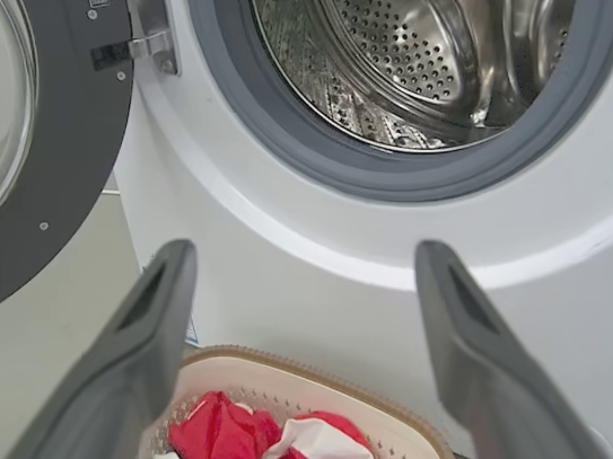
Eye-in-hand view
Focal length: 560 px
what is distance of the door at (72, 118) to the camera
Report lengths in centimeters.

approx. 46.6cm

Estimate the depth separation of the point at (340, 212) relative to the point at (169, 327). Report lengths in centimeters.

approx. 43.1cm

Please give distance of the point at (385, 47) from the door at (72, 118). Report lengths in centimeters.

approx. 50.4cm

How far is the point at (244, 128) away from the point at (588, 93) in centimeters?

approx. 29.4cm

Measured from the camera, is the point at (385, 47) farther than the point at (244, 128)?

yes

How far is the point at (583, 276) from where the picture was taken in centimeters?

approx. 41.9cm

